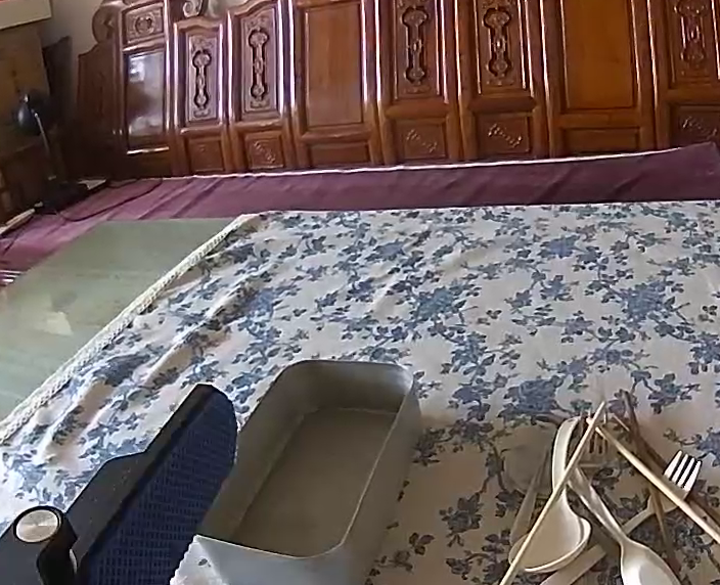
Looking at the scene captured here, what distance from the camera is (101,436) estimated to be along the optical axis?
59.6cm

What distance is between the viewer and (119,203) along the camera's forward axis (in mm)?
1782

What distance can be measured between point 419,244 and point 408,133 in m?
0.83

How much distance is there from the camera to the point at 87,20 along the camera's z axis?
2022 mm

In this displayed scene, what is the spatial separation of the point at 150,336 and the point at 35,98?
152.3cm

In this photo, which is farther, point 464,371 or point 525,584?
point 464,371

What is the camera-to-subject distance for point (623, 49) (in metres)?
1.33

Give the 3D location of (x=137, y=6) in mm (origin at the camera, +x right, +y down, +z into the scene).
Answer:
(-789, -912, 1871)

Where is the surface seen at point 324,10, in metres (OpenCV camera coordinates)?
(-0.121, -0.766, 1.620)

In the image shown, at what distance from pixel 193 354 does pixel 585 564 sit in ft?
1.60

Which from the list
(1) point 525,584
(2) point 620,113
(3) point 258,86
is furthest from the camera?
(3) point 258,86

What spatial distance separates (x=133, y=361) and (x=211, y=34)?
139.4 cm

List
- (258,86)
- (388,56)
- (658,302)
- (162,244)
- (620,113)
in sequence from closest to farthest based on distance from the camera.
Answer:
(658,302)
(162,244)
(620,113)
(388,56)
(258,86)

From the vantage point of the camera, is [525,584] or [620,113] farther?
[620,113]

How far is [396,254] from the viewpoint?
849 millimetres

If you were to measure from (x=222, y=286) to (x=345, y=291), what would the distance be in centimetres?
19.3

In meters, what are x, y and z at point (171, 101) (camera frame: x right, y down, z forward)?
(-0.629, -0.588, 1.913)

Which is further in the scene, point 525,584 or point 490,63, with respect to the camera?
point 490,63

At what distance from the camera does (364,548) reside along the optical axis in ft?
1.28

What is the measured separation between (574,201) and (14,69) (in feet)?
6.24

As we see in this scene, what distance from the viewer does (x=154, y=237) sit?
1092mm

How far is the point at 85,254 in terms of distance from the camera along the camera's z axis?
1097 mm

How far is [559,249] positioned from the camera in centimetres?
76.9
